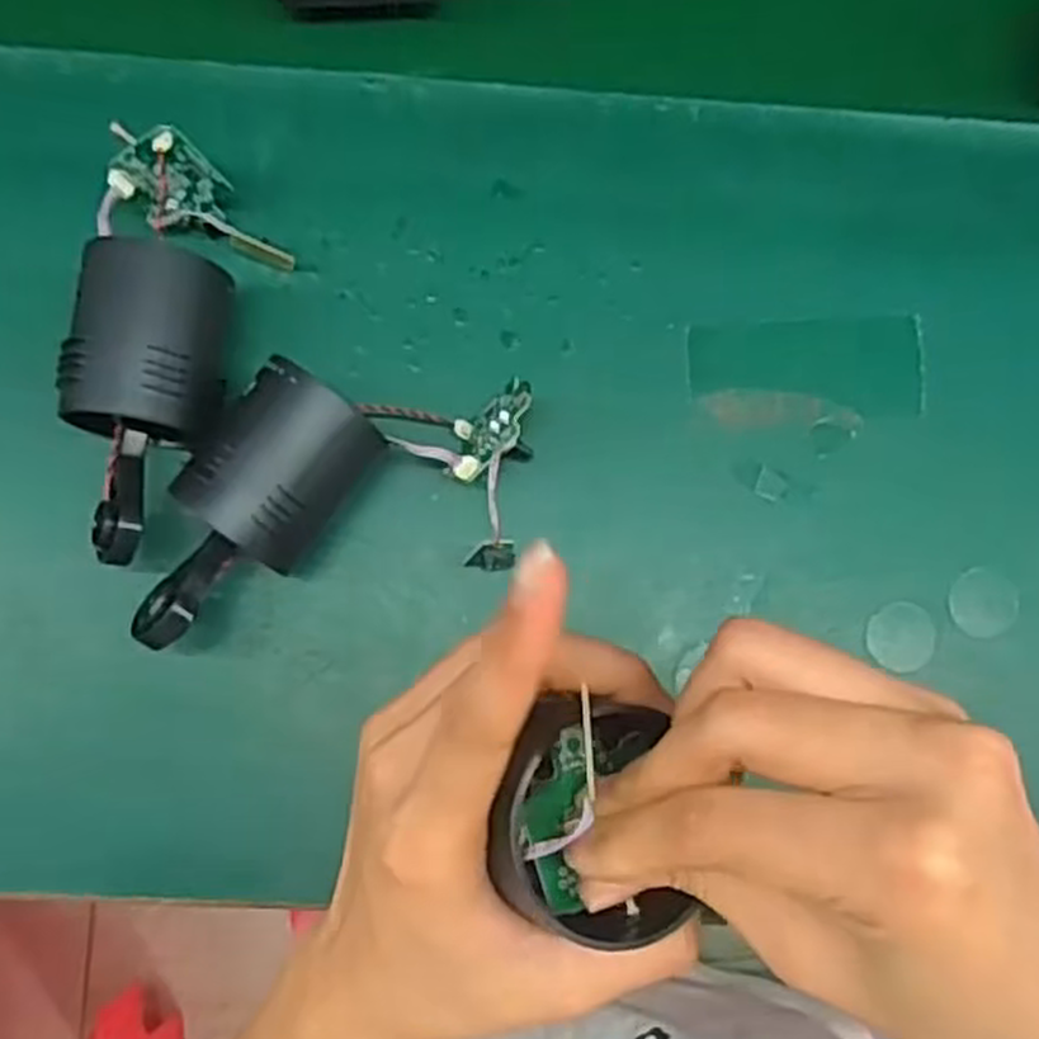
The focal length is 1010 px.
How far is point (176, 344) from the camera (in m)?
0.360
